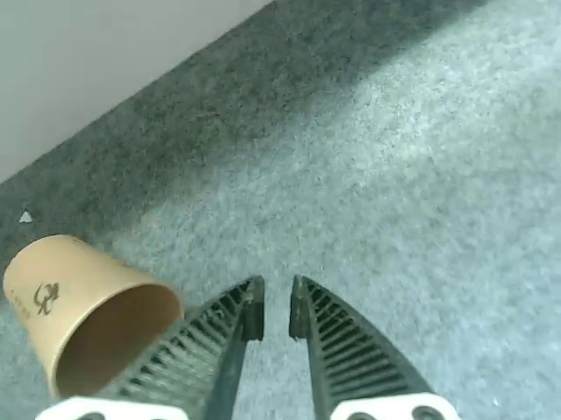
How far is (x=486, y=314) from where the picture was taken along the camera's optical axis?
19.2cm

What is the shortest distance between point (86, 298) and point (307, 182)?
0.14 meters

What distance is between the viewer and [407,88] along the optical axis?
242 mm

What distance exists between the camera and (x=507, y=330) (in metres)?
0.19

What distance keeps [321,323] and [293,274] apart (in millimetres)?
128

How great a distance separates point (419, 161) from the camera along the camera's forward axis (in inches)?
8.89

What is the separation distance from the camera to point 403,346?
19.9 centimetres

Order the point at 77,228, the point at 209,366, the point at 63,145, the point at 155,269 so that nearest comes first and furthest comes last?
the point at 209,366 < the point at 155,269 < the point at 77,228 < the point at 63,145

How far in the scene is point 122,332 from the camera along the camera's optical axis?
24.9 cm

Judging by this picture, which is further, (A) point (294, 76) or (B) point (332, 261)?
(A) point (294, 76)

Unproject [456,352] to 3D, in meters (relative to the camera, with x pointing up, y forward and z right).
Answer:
(-0.068, 0.192, 0.080)

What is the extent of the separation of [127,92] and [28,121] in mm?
74

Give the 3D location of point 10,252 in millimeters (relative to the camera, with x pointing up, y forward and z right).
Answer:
(-32, 303, -214)

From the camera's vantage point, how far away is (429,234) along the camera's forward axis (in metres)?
0.21

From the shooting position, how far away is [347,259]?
8.73 inches

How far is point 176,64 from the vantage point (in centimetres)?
30.7

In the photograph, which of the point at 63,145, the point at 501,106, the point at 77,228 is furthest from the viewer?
the point at 63,145

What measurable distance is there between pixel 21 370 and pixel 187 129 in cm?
20.0

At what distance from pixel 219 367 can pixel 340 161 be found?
0.17 meters

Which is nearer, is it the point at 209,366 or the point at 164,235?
the point at 209,366

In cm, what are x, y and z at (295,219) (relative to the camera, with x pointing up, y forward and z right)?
(-0.5, 23.9, 0.3)

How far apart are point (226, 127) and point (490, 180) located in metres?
0.17

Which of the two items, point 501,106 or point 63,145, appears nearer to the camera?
point 501,106
